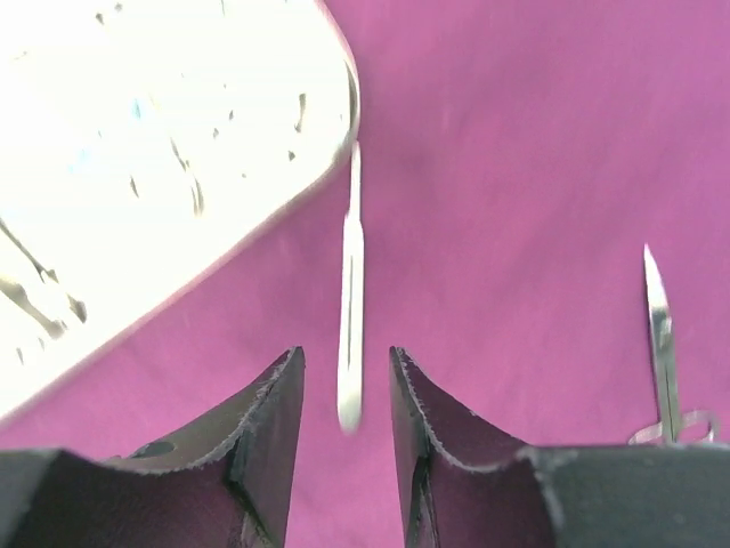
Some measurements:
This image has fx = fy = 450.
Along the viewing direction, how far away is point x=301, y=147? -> Along the camera's viewing axis, point x=301, y=147 is 174 millimeters out.
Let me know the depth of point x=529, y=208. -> Relative to the camera, point x=529, y=208 sits at a depth of 195 millimeters.
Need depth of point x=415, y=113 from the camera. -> The distance from the camera to point x=415, y=113 is 176 millimeters.
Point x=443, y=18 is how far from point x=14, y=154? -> Point x=443, y=18 lies at a distance from point x=14, y=154 of about 169 millimeters.
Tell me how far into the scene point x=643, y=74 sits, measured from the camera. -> The distance from the camera to point x=643, y=74 is 180 millimeters.
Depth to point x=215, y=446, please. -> The depth of point x=215, y=446 is 72 millimeters.
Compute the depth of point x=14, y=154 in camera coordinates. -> The distance between the lens and point x=14, y=154 is 165 millimeters.
